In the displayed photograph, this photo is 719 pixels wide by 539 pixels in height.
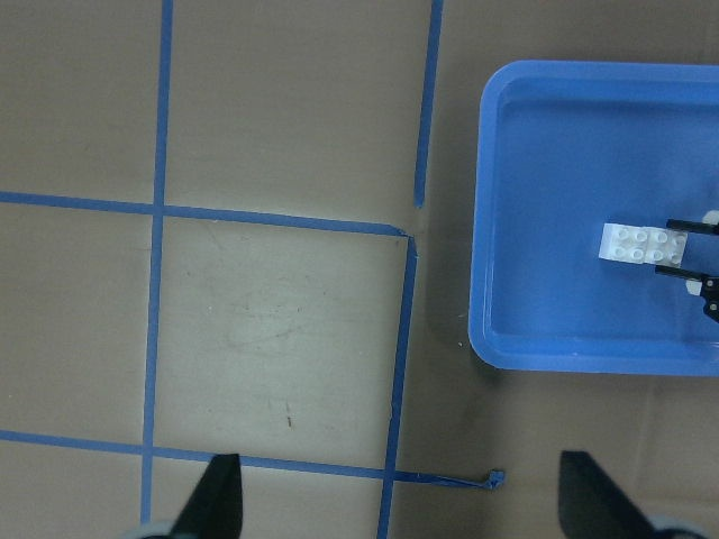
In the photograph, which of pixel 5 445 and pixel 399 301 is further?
pixel 5 445

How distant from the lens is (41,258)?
1.627ft

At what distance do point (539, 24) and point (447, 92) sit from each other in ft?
0.31

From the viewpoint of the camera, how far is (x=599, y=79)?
443 millimetres

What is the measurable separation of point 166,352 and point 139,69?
0.855 ft

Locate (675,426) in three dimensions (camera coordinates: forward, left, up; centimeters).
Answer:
(51.3, -30.1, -15.5)

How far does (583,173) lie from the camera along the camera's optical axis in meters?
0.47

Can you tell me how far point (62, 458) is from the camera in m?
0.53

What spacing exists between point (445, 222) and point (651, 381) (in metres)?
0.25

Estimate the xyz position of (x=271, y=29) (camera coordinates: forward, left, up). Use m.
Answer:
(0.453, 0.084, 0.206)

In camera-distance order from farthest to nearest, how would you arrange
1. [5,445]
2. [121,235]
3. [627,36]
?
[5,445]
[121,235]
[627,36]

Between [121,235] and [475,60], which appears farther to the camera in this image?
[121,235]

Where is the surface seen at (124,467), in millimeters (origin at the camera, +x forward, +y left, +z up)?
(529, 246, -202)

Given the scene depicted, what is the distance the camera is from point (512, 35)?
1.469ft

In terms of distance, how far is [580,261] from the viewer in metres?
0.48

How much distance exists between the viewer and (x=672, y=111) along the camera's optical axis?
45.3cm

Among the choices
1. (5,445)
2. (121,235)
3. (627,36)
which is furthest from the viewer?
(5,445)

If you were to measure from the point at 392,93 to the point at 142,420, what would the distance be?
1.296 feet

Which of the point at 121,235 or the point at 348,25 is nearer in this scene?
the point at 348,25

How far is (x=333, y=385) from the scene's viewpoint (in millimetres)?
507

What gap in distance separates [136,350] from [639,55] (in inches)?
20.88

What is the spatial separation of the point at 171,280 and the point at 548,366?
35.2 centimetres

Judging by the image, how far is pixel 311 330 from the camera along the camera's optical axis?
499mm
